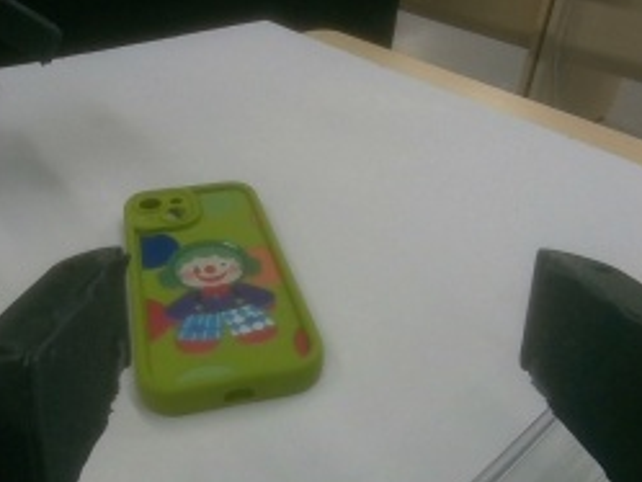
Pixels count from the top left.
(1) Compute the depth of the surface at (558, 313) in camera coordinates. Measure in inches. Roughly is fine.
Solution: 4 inches.
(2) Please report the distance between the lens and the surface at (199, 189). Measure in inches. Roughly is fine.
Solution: 13 inches.
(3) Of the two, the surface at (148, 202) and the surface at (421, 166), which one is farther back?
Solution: The surface at (421, 166).
